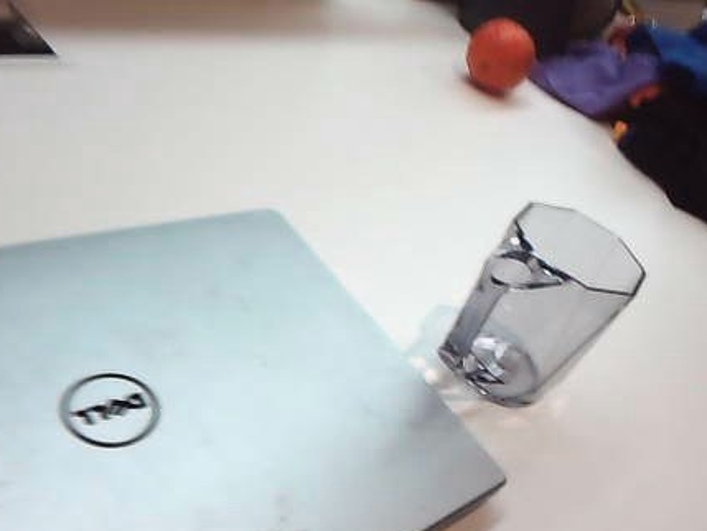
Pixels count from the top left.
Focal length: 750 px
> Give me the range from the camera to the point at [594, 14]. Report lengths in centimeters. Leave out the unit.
99.2
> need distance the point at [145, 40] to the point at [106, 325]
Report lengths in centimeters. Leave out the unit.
37.8
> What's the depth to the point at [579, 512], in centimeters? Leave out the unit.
40.4
